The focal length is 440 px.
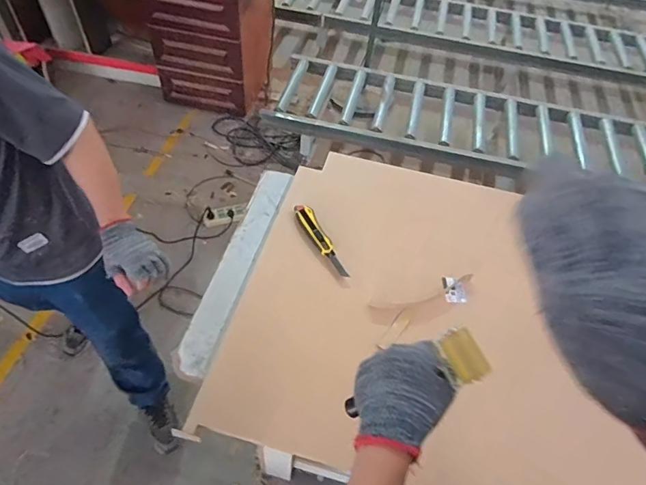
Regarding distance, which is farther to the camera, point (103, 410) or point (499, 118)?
point (499, 118)

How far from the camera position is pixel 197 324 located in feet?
2.765

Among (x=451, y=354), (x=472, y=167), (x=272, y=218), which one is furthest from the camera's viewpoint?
(x=472, y=167)

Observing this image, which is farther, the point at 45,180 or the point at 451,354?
the point at 45,180

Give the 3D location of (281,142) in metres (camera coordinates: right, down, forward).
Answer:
(-0.227, -0.541, 2.401)

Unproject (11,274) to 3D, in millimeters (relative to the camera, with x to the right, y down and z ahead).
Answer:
(-677, 69, 966)

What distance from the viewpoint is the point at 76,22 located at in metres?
2.404

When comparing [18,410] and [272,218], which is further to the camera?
[18,410]

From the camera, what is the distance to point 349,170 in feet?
3.637

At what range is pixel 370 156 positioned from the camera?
226.2cm

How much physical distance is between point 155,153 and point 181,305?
2.918 ft

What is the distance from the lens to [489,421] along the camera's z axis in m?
0.791

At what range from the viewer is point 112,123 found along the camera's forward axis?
8.027 ft

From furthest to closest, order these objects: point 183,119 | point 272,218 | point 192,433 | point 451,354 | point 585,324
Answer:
point 183,119 → point 272,218 → point 192,433 → point 451,354 → point 585,324

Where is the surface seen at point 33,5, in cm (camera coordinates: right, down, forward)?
(-149.7, -122.5, 229.1)

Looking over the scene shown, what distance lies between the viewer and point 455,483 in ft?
2.478

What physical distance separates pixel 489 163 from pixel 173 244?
4.842 feet

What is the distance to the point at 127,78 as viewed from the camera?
2.554 meters

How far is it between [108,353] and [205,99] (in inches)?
64.17

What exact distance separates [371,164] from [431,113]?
6.043ft

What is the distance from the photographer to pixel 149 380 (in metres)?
1.393

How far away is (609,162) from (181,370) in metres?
2.442

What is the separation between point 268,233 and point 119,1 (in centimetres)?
204.5
